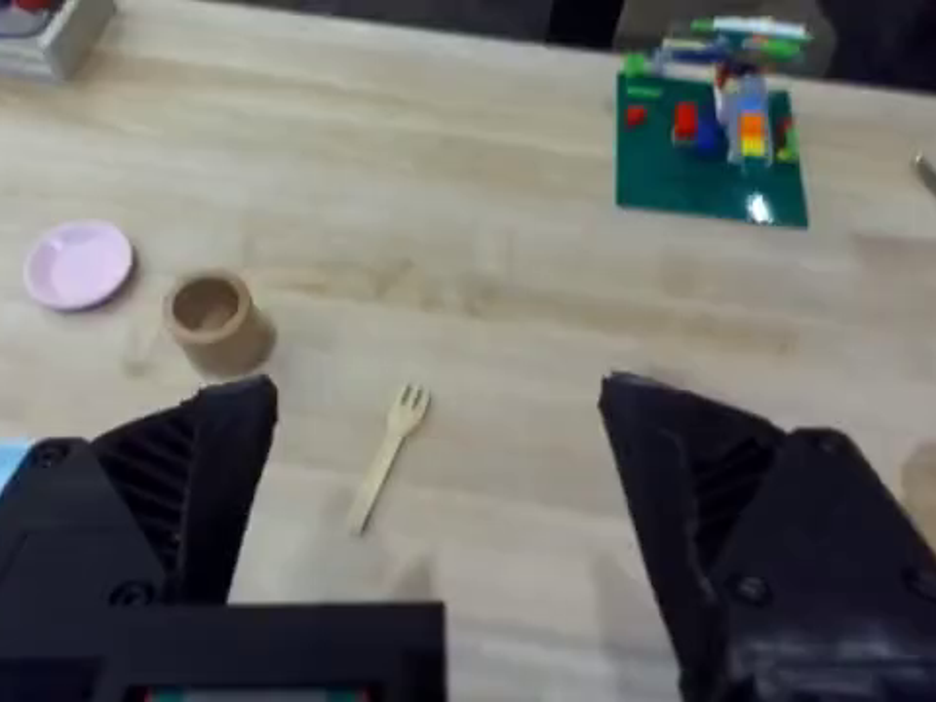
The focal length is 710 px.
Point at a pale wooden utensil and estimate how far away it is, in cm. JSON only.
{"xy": [406, 416], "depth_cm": 50.0}
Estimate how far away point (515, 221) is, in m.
0.587
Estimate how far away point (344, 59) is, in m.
0.672
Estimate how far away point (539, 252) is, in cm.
57.3
